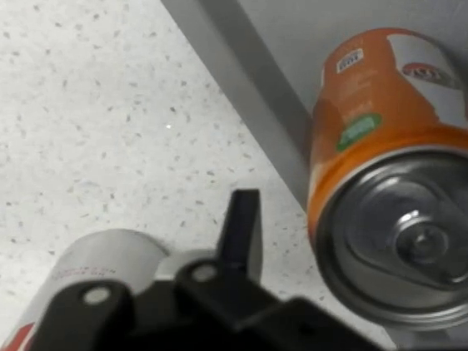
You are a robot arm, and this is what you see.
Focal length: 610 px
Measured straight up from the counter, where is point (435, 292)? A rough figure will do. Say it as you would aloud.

eleven centimetres

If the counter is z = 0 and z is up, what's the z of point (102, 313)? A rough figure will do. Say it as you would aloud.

fifteen centimetres

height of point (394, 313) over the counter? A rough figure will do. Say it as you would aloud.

eleven centimetres

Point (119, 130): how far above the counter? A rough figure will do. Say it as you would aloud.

zero centimetres

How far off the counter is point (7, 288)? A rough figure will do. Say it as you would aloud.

zero centimetres

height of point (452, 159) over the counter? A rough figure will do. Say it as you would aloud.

eleven centimetres

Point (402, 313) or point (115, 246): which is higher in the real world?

point (402, 313)

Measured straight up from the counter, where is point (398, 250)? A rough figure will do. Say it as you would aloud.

eleven centimetres

